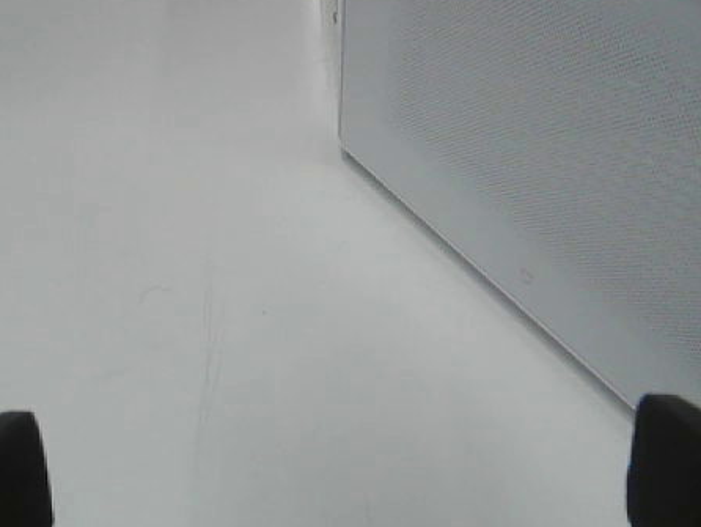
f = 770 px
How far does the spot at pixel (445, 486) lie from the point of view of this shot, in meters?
0.384
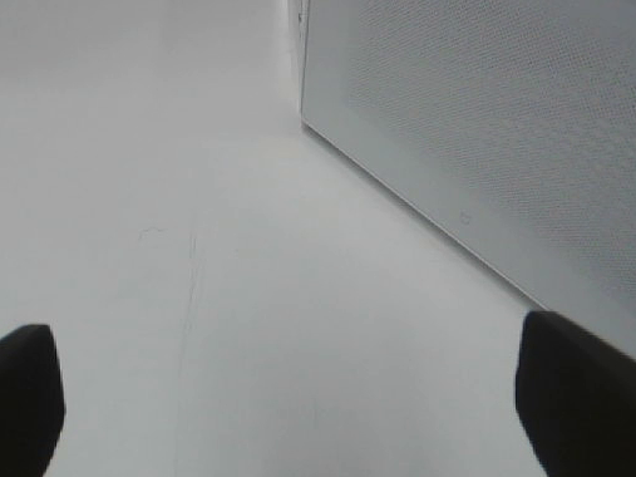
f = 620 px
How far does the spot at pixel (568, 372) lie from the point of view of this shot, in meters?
0.105
